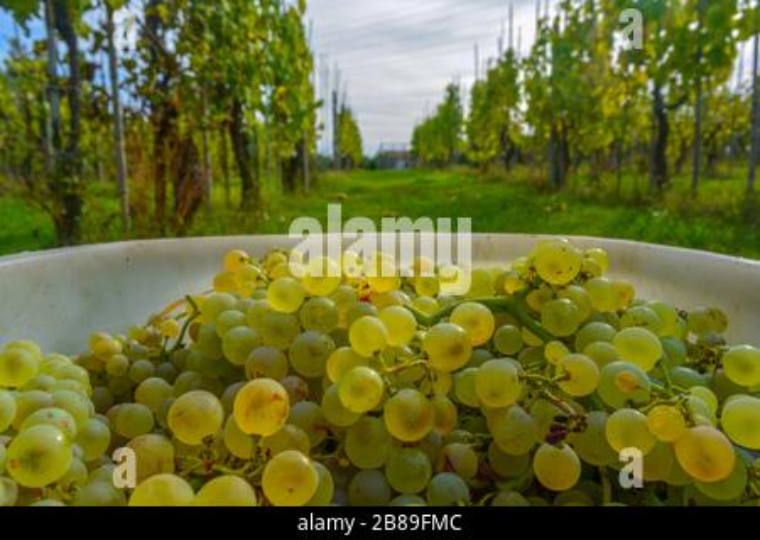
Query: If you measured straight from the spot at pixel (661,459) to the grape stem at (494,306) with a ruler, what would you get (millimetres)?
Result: Approx. 73mm.
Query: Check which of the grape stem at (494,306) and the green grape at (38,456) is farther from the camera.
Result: The grape stem.
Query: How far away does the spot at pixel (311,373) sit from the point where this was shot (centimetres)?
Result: Approx. 26.5cm.
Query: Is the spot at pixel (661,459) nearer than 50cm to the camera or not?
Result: Yes.
